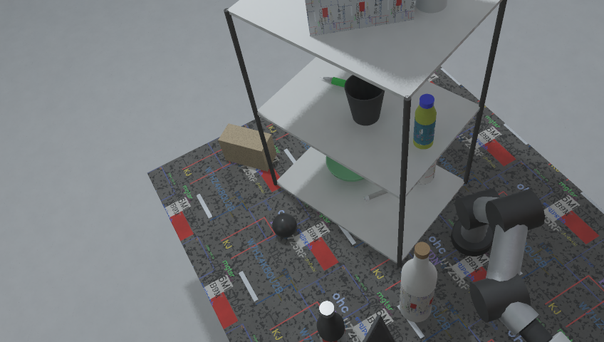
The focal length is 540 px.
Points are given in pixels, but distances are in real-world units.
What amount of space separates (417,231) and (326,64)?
49.6 cm

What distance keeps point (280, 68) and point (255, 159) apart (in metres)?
1.354

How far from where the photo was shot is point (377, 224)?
1.453m

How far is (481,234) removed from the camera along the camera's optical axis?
1325mm

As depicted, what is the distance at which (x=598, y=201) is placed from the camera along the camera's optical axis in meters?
2.164

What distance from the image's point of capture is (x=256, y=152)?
1.552 m

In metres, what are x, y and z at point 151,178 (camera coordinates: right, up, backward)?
(-0.459, -0.023, -1.652)

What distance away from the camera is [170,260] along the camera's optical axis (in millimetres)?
2244

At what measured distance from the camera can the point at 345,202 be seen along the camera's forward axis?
1.505m

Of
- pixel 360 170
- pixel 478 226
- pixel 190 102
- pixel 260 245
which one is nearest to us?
pixel 360 170

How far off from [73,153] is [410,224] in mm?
1882

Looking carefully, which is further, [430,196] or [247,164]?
[247,164]

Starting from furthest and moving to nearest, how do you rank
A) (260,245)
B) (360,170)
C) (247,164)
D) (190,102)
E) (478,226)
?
(190,102) → (247,164) → (260,245) → (478,226) → (360,170)

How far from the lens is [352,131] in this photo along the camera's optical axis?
125.9cm

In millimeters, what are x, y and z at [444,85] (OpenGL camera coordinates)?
(453, 271, -1729)

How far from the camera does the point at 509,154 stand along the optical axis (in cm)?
154.2

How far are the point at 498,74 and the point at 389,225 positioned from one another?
4.969 feet

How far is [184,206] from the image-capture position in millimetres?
1574

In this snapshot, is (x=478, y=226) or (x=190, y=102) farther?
(x=190, y=102)

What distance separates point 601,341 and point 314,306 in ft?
2.153

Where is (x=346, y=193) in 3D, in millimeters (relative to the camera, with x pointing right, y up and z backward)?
(125, -63, -1523)

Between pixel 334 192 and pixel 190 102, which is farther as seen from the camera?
pixel 190 102

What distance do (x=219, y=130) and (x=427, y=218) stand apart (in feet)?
4.709
